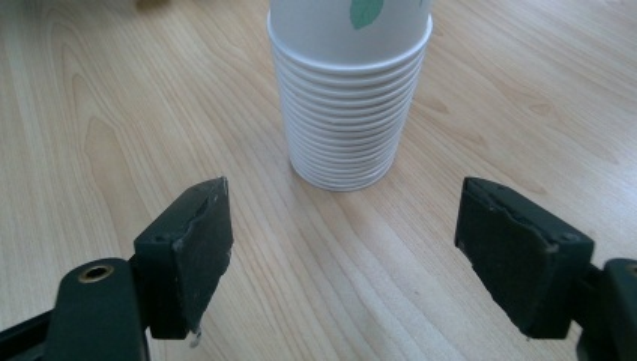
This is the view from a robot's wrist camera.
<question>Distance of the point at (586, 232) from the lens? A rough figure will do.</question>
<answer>It's roughly 19cm from the lens.</answer>
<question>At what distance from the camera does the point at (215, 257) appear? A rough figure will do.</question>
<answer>I'd say 8cm.</answer>
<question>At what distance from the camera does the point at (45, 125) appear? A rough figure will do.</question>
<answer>About 24cm from the camera.</answer>
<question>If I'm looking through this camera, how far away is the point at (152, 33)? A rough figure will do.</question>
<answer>Maybe 30cm.</answer>
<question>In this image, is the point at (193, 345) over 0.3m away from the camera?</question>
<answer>No</answer>
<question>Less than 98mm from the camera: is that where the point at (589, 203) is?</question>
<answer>No</answer>
